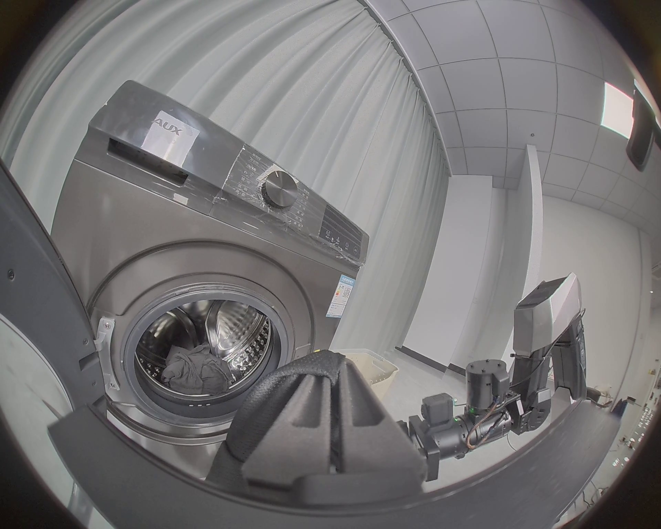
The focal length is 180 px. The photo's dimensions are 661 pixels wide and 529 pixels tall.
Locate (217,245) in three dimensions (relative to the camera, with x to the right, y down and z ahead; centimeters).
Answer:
(-16.7, -2.7, 23.7)

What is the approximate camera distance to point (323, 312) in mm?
425

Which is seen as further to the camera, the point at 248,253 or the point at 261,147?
the point at 261,147

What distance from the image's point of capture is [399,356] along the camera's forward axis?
6.935 ft

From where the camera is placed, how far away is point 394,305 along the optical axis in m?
1.79

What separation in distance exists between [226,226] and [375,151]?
3.960ft

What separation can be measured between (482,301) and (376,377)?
6.998 feet

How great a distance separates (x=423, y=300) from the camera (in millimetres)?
2347

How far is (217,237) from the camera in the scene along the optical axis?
230 millimetres

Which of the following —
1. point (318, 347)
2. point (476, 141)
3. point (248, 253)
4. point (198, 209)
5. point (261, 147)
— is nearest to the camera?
point (198, 209)

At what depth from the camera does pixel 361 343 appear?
4.964ft

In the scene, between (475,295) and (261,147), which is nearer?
(261,147)

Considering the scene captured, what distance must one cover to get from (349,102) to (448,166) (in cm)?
232.4

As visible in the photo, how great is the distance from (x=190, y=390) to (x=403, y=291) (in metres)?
1.94

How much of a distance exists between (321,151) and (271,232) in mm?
768

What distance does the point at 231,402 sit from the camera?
0.33 m

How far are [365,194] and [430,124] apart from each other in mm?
1757

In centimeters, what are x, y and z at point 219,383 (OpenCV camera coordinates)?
(-28.7, 31.0, 36.3)

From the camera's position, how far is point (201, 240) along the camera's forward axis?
219mm

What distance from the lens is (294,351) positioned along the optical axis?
15.67 inches

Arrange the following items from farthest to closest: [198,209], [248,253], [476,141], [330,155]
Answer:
[476,141]
[330,155]
[248,253]
[198,209]

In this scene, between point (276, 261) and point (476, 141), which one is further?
point (476, 141)

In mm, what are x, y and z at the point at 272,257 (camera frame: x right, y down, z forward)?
(-100, -11, 301)
